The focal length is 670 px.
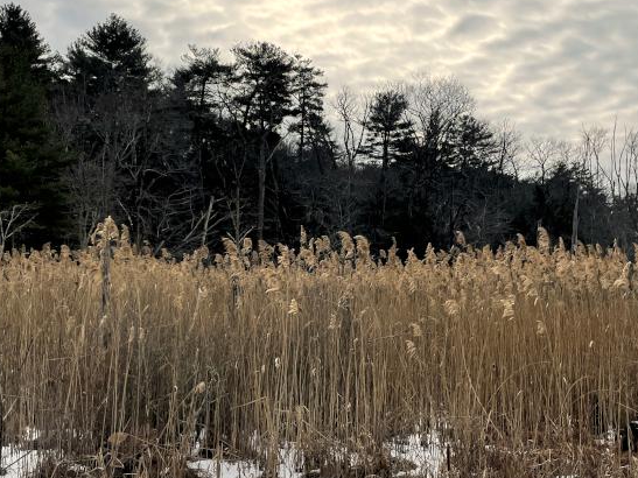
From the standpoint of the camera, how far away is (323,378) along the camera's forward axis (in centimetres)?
466

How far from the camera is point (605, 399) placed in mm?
4653

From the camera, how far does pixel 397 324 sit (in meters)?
5.23

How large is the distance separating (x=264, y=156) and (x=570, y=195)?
2329 cm

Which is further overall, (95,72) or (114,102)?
(95,72)

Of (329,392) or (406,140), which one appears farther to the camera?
(406,140)

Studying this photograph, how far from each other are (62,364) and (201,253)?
1.77 meters

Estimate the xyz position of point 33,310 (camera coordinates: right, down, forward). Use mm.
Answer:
(-2275, 570, 5487)

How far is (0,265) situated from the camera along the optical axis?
768cm

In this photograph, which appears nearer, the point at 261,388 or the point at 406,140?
the point at 261,388

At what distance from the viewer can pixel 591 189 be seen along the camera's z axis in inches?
1724

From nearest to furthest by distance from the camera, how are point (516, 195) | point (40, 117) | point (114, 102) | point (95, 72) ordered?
point (40, 117) < point (114, 102) < point (95, 72) < point (516, 195)

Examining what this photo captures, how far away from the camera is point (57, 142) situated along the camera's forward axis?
25.3 meters

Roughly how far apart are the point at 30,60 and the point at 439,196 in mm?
22249

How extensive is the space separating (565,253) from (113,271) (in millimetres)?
4325

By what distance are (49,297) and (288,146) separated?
1337 inches

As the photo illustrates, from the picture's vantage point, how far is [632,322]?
5176 millimetres

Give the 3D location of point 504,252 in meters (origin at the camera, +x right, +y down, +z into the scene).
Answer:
(2.01, 0.14, 7.09)

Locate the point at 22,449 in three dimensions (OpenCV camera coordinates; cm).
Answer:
(-176, 126, 412)

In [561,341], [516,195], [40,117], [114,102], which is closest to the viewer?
[561,341]

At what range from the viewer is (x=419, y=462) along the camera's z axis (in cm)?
413

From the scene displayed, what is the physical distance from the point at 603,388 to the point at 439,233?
3100 centimetres

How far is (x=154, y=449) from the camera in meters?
4.26
